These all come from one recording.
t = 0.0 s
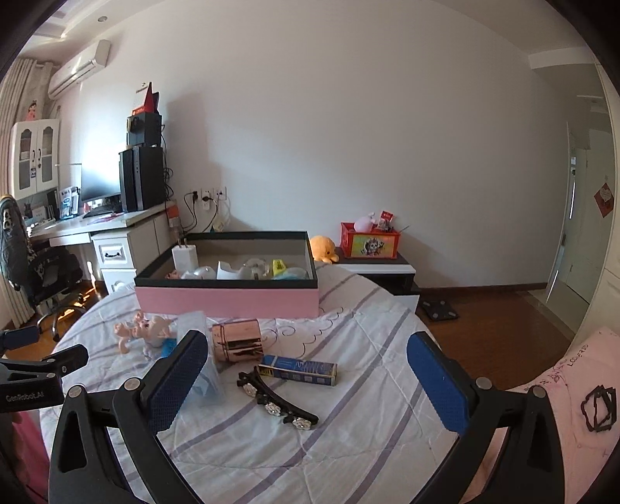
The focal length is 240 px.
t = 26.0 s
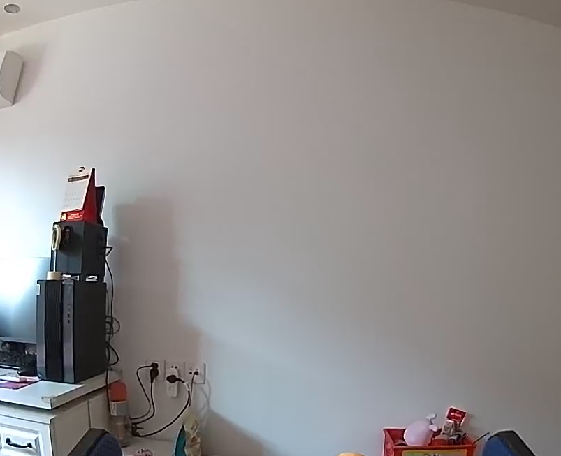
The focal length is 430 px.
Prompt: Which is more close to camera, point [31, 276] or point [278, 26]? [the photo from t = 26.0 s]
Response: Point [31, 276].

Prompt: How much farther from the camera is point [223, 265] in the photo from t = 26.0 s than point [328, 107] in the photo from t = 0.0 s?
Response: 0.484 metres.

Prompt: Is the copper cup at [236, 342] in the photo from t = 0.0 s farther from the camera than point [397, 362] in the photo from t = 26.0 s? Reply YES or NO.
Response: NO.

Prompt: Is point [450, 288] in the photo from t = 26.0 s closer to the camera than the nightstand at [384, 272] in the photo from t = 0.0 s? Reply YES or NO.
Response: NO.

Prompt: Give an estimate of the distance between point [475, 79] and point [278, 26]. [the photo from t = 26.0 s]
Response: 0.945 metres.

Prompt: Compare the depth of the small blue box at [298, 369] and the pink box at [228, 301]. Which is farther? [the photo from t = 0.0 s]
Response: The pink box.

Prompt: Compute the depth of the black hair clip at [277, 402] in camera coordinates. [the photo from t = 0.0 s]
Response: 0.191 metres.

